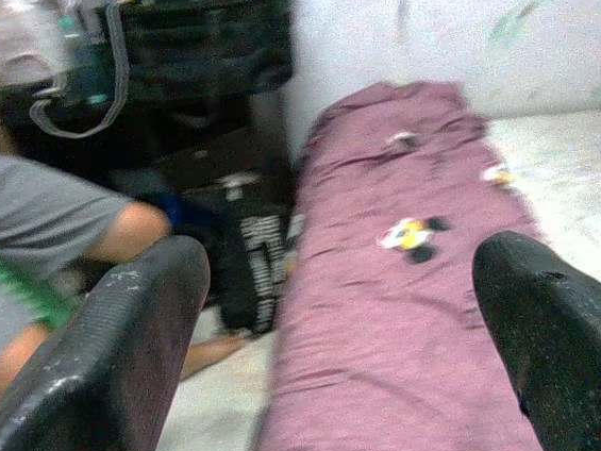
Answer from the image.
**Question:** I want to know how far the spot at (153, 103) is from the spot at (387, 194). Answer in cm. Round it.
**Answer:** 56

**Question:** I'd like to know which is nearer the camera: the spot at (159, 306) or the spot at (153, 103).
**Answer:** spot at (159, 306)

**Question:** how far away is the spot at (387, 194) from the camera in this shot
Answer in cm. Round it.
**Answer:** 92

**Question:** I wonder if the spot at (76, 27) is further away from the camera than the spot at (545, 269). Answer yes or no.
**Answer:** Yes.

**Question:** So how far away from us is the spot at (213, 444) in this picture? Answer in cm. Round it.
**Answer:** 91

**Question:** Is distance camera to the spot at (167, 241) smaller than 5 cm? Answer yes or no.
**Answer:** No.

